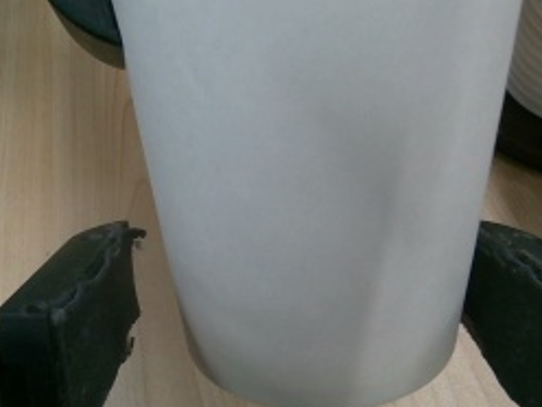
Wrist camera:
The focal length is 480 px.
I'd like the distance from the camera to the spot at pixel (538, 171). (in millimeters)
211 millimeters

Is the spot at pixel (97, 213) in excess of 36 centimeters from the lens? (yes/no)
no

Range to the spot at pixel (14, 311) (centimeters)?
6.6 centimeters

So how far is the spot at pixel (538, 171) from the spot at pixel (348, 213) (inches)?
7.1 inches

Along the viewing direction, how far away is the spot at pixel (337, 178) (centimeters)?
6.3 centimeters

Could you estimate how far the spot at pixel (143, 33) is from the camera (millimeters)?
62 millimeters

